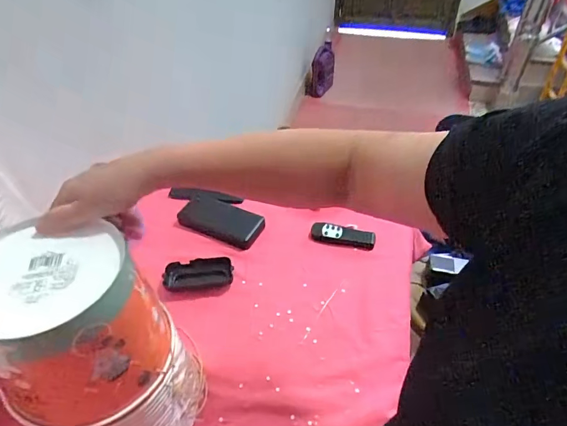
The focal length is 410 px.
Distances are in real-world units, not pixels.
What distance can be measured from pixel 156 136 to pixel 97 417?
0.29m

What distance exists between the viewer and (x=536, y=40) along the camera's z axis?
2116 millimetres

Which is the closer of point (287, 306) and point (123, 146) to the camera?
point (123, 146)

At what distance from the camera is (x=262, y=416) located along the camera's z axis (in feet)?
1.73

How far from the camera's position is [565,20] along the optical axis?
210.0cm

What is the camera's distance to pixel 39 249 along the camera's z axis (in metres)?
0.36

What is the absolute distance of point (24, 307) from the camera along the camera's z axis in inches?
12.56

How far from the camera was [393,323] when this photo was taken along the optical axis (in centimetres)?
59.9

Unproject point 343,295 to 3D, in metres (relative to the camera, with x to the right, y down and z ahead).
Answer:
(0.096, 0.130, 0.650)

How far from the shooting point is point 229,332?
23.96 inches

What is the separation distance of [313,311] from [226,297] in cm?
13.8

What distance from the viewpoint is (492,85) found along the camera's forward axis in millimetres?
2163

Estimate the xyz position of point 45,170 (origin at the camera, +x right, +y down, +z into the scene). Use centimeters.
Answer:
(-31.4, -5.6, 54.1)

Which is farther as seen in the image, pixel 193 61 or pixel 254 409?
pixel 254 409

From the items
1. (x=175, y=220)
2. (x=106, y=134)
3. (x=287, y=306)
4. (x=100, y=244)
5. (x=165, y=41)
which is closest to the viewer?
(x=165, y=41)

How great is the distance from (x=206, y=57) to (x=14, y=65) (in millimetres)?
240

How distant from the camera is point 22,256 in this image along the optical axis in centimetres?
35.8

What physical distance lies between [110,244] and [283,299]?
0.34 metres

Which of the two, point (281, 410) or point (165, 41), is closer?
point (165, 41)

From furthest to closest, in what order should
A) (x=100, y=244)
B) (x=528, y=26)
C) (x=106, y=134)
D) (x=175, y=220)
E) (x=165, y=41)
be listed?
(x=528, y=26), (x=175, y=220), (x=106, y=134), (x=100, y=244), (x=165, y=41)

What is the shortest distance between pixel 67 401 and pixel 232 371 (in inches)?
9.89

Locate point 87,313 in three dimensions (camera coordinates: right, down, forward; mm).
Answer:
(-149, 76, 314)

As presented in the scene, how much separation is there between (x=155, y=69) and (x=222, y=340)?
0.39 meters
